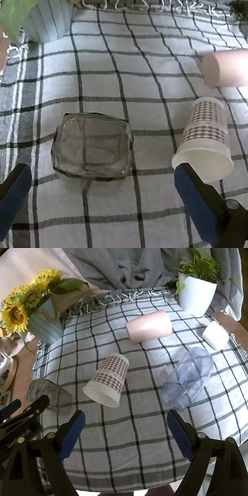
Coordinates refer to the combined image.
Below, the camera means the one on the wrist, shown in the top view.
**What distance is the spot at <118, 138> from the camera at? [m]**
0.14 m.

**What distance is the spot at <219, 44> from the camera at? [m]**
0.38 m.

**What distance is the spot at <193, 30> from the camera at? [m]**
0.39 m.

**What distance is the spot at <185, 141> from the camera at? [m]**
0.20 m.

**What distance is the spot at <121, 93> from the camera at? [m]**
0.28 m.

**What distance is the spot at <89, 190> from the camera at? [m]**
0.21 m.

